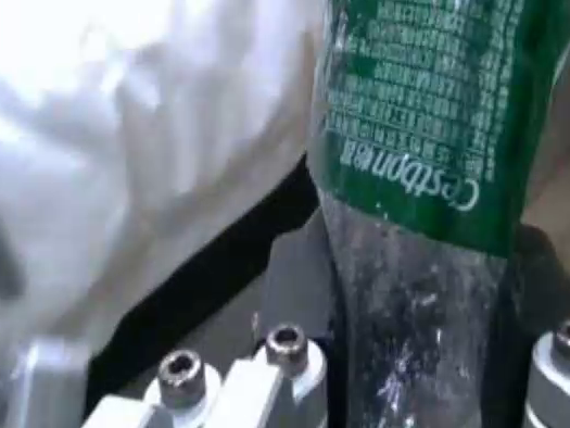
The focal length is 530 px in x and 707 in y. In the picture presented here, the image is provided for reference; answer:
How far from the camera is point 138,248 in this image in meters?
0.566

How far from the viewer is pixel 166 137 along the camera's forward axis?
1.797ft

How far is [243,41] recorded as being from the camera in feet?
1.868

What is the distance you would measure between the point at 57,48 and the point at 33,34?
2.0 cm

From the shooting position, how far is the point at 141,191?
1.796 ft

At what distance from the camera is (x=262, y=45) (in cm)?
57.9

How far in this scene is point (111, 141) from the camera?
520 mm

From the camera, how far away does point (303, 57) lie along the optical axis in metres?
0.615

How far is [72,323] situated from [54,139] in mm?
136

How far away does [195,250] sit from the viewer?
0.622 metres

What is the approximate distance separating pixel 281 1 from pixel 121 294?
0.954 feet

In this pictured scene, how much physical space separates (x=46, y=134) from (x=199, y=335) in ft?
0.981

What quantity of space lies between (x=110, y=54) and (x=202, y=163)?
4.71 inches

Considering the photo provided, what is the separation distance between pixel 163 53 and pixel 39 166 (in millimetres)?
136

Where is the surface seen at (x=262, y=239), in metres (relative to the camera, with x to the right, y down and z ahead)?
(-0.028, 0.026, 0.725)

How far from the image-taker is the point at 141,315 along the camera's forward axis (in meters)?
0.640

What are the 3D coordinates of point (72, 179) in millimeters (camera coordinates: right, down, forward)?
(-190, -23, 505)

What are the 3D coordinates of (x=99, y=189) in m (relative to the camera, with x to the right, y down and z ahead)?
(-0.171, -0.017, 0.519)
